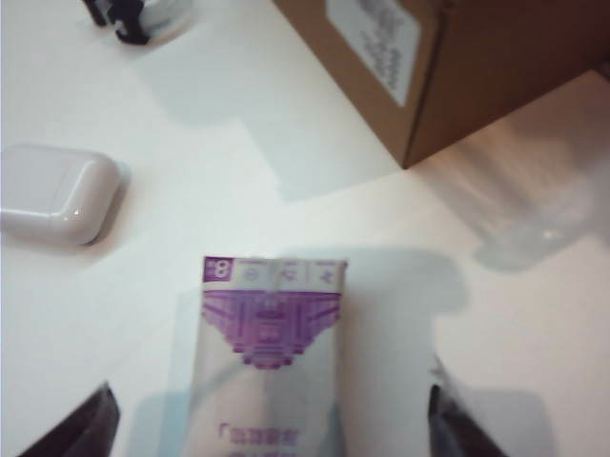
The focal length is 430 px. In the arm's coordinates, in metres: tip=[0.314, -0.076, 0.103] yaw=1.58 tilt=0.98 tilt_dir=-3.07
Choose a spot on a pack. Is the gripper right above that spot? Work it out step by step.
Pack: at (272, 353)
Spot straight below the gripper: (294, 416)
Offset right in the image ~ -0.007 m
Offset up in the image ~ 0.018 m
Image right, in the arm's axes = (cos(yaw), sin(yaw)) = (cos(1.58), sin(1.58)) = (-0.009, 1.000)
Image up, in the arm's axes = (-sin(yaw), cos(yaw)) = (-1.000, -0.009)
Move = offset right * image right + offset up * image up = -0.007 * (-0.009, 1.000) + 0.018 * (-1.000, -0.009) = (-0.018, -0.007) m
New position = tip + move = (0.314, -0.076) + (-0.018, -0.007) = (0.296, -0.083) m
Distance to move = sqrt((-0.018)**2 + (-0.007)**2) = 0.019 m
Lined up (within 0.02 m)? 0.019 < 0.02, so yes
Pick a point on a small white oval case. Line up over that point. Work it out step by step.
Small white oval case: at (57, 195)
Spot straight below the gripper: (294, 416)
Offset right in the image ~ -0.102 m
Offset up in the image ~ 0.083 m
Image right, in the arm's axes = (cos(yaw), sin(yaw)) = (cos(1.58), sin(1.58)) = (-0.009, 1.000)
Image up, in the arm's axes = (-sin(yaw), cos(yaw)) = (-1.000, -0.009)
Move = offset right * image right + offset up * image up = -0.102 * (-0.009, 1.000) + 0.083 * (-1.000, -0.009) = (-0.082, -0.103) m
New position = tip + move = (0.314, -0.076) + (-0.082, -0.103) = (0.232, -0.179) m
Distance to move = sqrt((-0.082)**2 + (-0.103)**2) = 0.132 m
Lined up before moving (within 0.02 m)? 0.132 >= 0.02, so no
